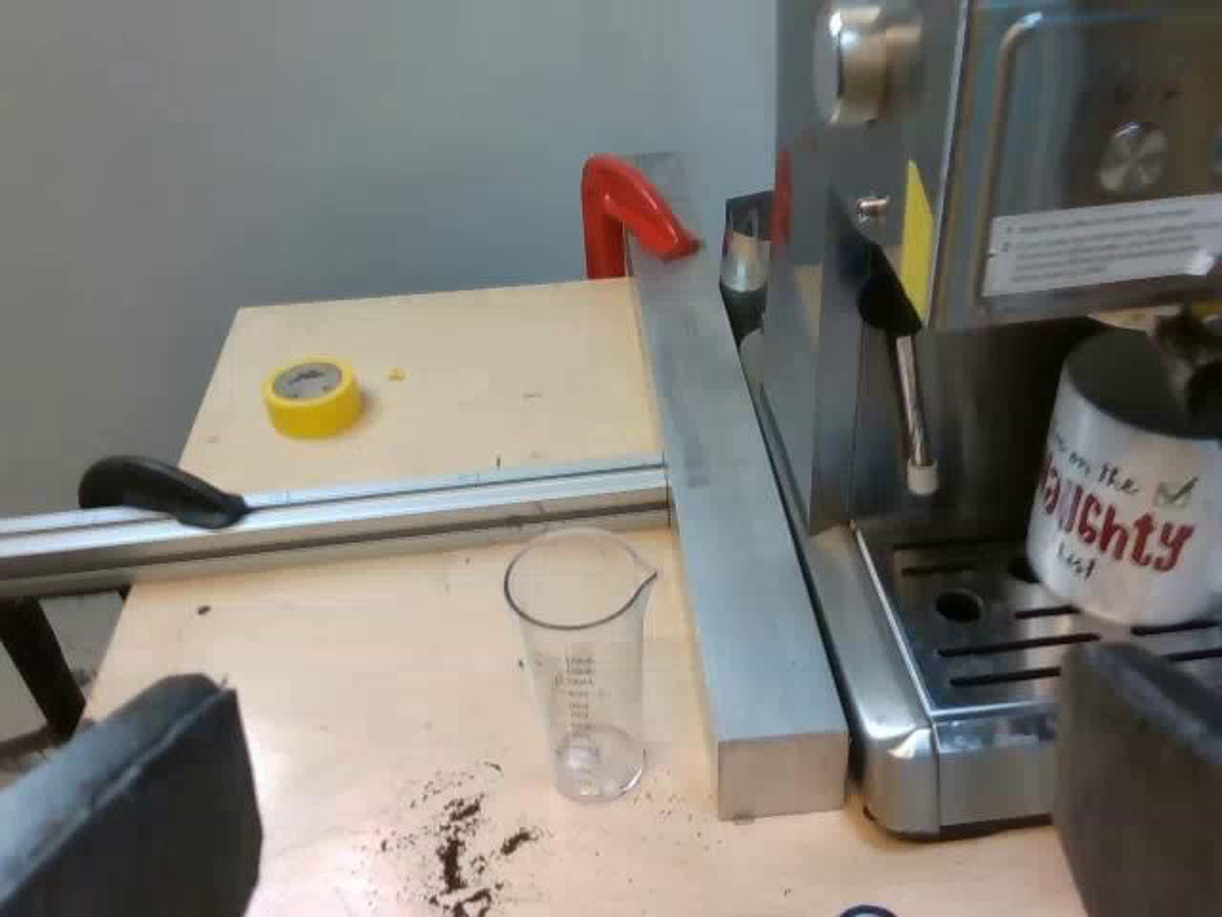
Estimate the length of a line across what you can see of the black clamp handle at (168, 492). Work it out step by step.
True size: about 9.5 cm
Edge pixels: (82, 477), (249, 506)
Size in pixels = sqrt((249 - 82)^2 + (506 - 477)^2) = 169 px
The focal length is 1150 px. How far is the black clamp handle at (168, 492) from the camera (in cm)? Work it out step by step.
Depth = focal length * true size / size in pixels = 1150 * 9.5 / 169 = 64.6 cm
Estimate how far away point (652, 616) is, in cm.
57.6
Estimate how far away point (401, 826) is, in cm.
49.0
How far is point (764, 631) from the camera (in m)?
0.492
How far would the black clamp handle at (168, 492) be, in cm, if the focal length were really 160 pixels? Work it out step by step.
Depth = focal length * true size / size in pixels = 160 * 9.5 / 169 = 9.0 cm
